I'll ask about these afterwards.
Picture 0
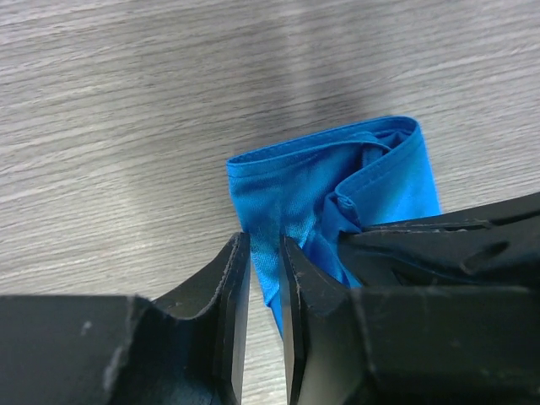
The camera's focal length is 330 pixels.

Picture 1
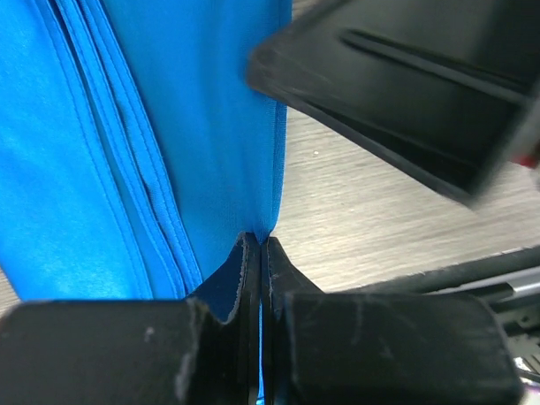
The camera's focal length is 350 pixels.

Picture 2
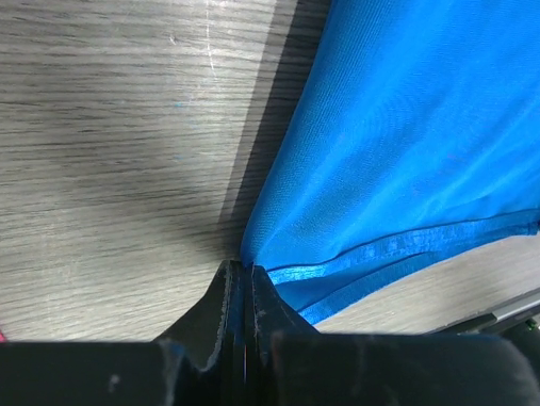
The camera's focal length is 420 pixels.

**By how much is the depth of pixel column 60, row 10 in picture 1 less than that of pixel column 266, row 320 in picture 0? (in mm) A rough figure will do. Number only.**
48

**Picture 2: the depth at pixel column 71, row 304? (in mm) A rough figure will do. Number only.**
130

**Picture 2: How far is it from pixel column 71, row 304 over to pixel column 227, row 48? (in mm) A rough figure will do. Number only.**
93

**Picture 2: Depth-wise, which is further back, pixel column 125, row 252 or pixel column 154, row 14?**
pixel column 125, row 252

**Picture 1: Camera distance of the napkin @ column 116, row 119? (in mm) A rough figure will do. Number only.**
151

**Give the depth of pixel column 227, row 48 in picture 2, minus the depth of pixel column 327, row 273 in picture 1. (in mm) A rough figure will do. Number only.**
-129

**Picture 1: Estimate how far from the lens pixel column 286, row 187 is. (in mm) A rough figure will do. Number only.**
193

